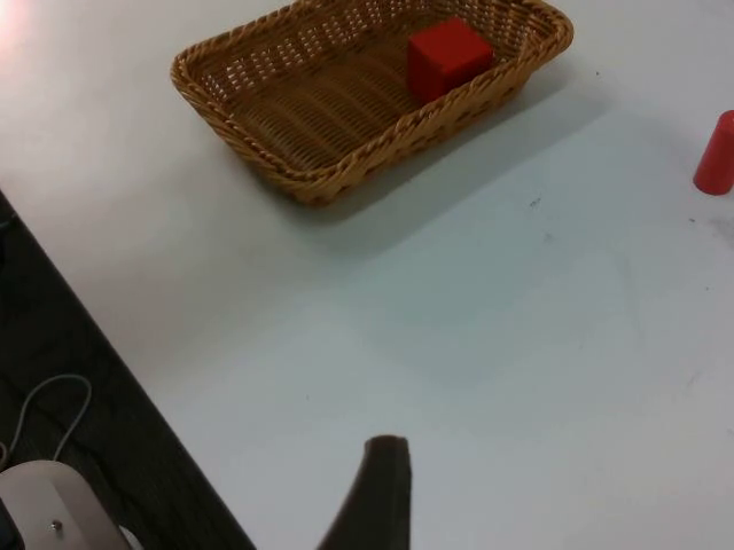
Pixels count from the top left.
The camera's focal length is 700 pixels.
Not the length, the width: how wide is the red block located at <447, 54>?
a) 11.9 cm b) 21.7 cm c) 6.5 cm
c) 6.5 cm
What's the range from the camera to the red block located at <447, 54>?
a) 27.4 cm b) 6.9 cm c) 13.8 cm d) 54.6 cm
d) 54.6 cm
